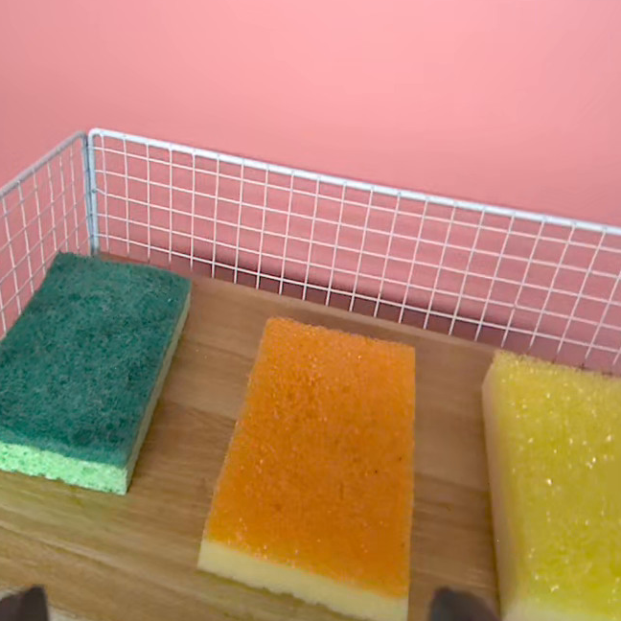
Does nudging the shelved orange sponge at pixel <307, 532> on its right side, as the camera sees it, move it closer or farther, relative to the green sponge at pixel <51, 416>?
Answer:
Closer
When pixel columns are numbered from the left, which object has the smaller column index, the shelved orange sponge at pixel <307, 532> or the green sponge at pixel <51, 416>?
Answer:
The green sponge
